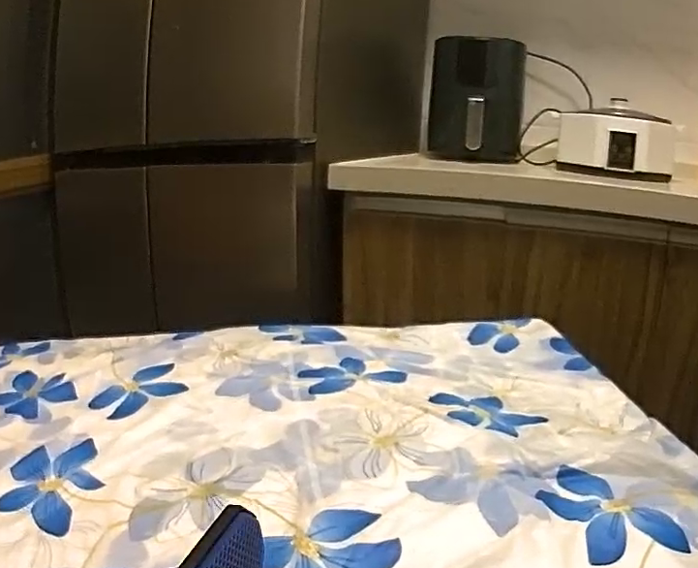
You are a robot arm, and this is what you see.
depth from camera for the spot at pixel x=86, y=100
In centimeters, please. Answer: 120.5
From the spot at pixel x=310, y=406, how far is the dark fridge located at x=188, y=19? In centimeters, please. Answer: 88.0
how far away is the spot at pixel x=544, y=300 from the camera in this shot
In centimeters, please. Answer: 103.2
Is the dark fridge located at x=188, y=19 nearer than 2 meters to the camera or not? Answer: Yep.
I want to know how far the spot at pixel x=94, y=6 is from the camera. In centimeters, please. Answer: 114.5
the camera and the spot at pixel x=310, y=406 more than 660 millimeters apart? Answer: Nope.
